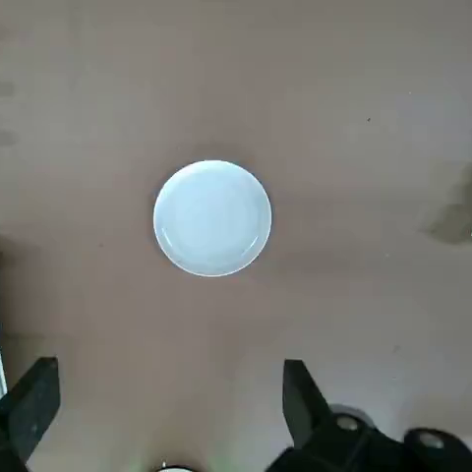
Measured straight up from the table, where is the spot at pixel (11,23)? 0.0 cm
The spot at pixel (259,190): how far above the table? 1.7 cm
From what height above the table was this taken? 61.0 cm
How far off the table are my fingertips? 46.8 cm
